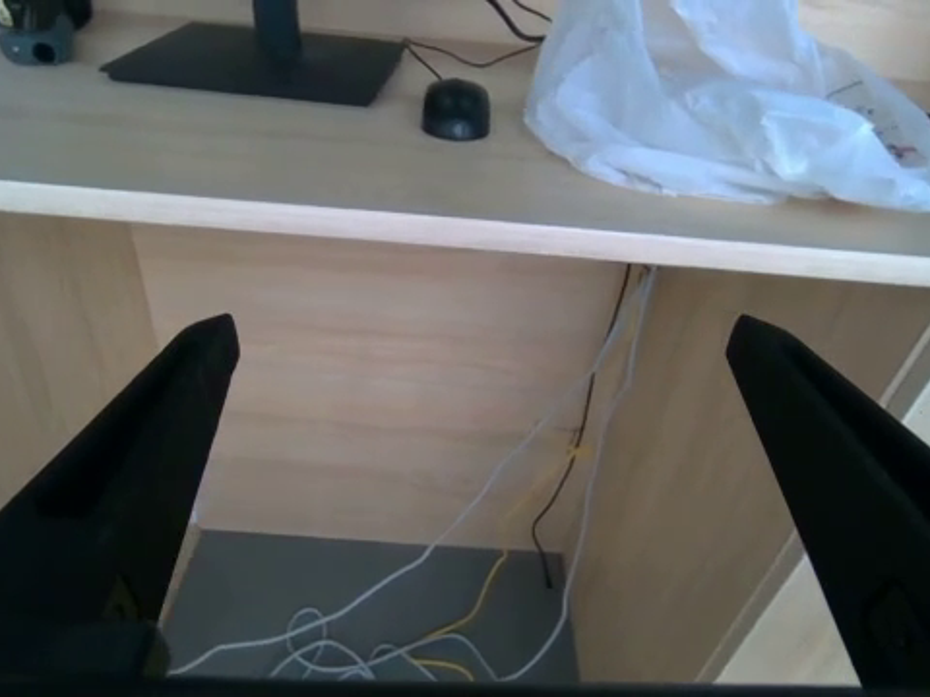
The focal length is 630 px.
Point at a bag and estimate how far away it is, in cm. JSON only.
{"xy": [694, 99], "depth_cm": 36.8}
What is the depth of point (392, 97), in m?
0.521
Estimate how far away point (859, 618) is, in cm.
8.8
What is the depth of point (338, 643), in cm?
107.5
